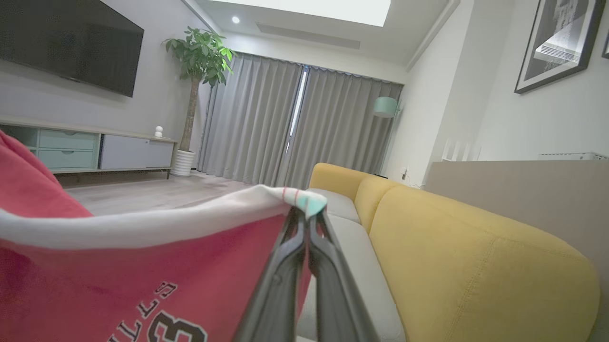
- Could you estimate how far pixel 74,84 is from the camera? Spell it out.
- One hundred ninety centimetres.
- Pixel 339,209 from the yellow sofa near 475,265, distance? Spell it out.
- One hundred thirty-eight centimetres.
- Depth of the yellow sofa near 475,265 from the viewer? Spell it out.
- Fifty-one centimetres.
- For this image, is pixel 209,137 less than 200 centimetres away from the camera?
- No.
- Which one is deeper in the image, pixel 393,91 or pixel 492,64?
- Pixel 393,91.
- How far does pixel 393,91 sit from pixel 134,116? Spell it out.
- Three hundred forty centimetres.
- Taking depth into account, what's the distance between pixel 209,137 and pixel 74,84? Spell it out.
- Two hundred one centimetres.
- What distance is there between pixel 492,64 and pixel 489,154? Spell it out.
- Sixty-seven centimetres.
